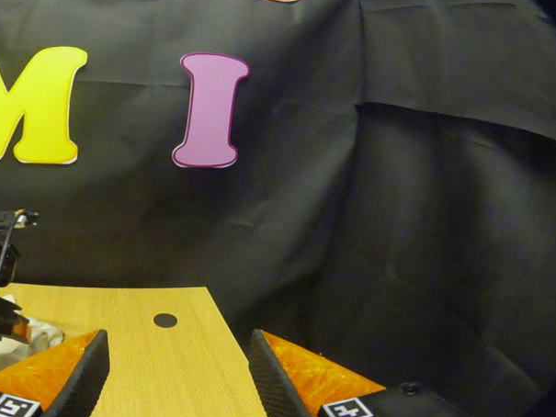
How far away does the point at <96, 274> sit from the point where this was shot?

about 61.6 cm

How far off is the point at <41, 279> from whoever took this picture?

about 53.7 cm

What distance is there between the point at <270, 175> and the point at <343, 274>?

about 36.1 cm

How far back from the lens is the point at <234, 52>?

about 63.7 cm

How far does the camera sit from the point at <313, 39>?

about 71.9 cm

